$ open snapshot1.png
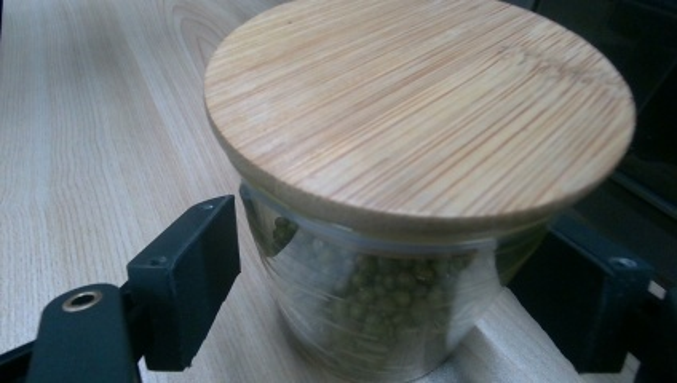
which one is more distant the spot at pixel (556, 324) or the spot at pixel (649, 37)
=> the spot at pixel (649, 37)
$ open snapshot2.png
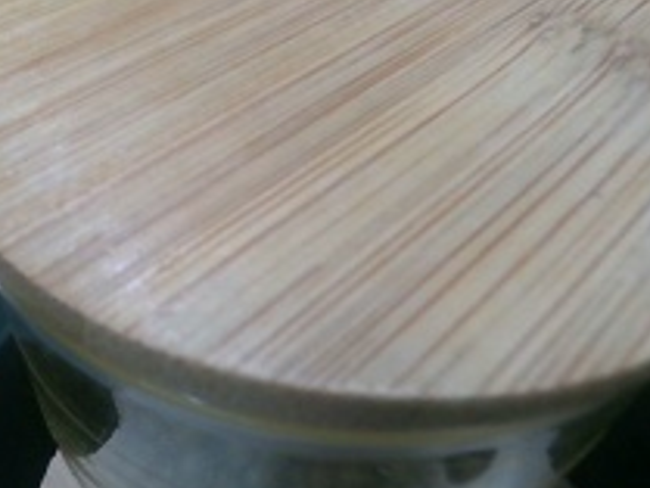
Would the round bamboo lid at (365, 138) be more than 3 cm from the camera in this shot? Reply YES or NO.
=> YES
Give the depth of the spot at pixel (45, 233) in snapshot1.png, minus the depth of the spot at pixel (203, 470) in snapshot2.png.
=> 11 cm
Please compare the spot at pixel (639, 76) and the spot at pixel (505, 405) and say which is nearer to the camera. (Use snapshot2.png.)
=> the spot at pixel (505, 405)
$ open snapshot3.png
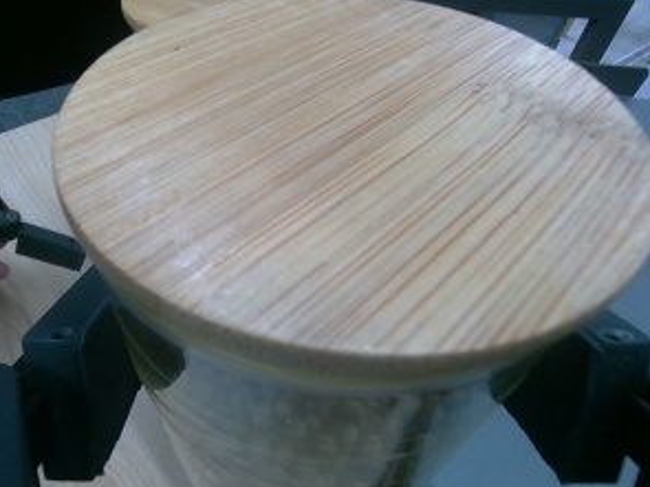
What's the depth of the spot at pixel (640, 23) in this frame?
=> approx. 235 cm
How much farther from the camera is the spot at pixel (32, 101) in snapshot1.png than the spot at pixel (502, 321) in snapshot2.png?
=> 18 cm
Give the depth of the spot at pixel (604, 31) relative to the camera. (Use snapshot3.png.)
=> approx. 27 cm
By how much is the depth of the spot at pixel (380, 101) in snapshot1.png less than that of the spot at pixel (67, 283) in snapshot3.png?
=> 25 cm
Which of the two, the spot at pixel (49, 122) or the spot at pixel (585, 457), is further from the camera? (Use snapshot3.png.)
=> the spot at pixel (49, 122)
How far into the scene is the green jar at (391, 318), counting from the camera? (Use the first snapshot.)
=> approx. 8 cm
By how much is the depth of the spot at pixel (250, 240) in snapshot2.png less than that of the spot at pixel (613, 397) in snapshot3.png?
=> 2 cm
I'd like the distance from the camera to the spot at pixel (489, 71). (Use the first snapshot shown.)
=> approx. 8 cm
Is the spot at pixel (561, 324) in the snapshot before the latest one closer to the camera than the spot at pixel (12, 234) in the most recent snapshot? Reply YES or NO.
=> YES
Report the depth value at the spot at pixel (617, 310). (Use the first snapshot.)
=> approx. 6 cm
